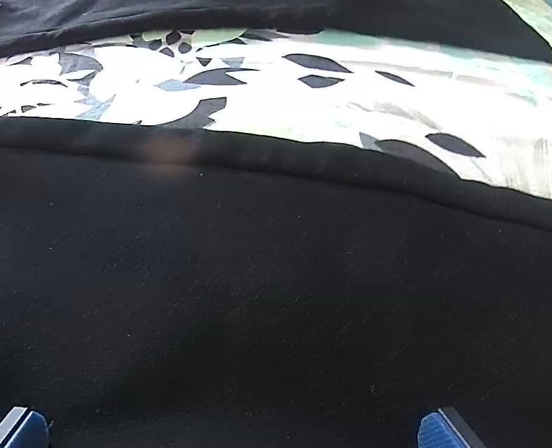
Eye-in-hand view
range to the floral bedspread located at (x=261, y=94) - 21 cm.
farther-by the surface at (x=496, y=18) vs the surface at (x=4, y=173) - 21 cm.
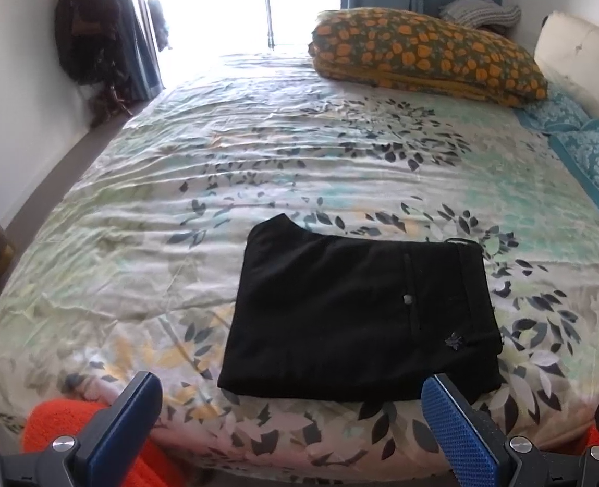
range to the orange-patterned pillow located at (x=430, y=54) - 94 cm.
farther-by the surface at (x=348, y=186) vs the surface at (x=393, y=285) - 23 cm.
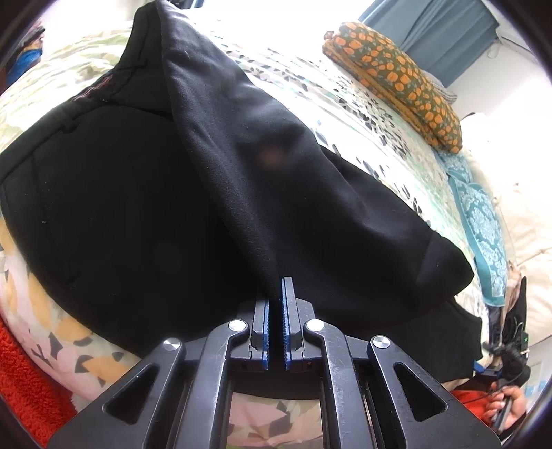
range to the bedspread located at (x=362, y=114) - 50 cm.
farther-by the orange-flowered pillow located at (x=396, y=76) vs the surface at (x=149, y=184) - 53 cm.
